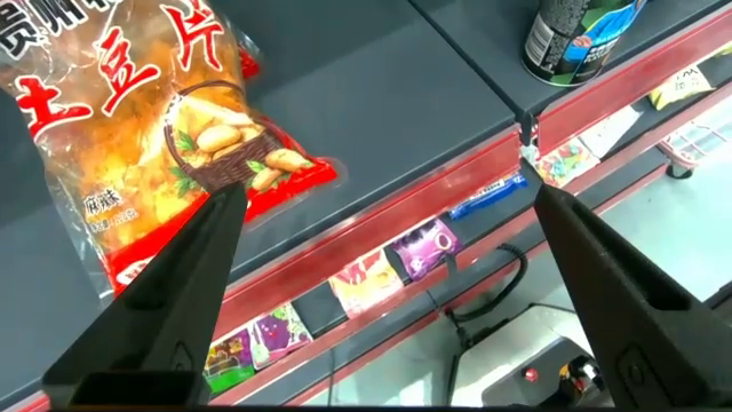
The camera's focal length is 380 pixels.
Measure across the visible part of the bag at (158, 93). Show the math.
Real span ≈ 18.5 cm
Edges: (41, 156), (252, 43)
Apparent span = √((252 - 41)² + (156 - 43)²) = 239 px
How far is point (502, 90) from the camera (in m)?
0.314
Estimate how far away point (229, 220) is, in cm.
10.8
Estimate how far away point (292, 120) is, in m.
0.316
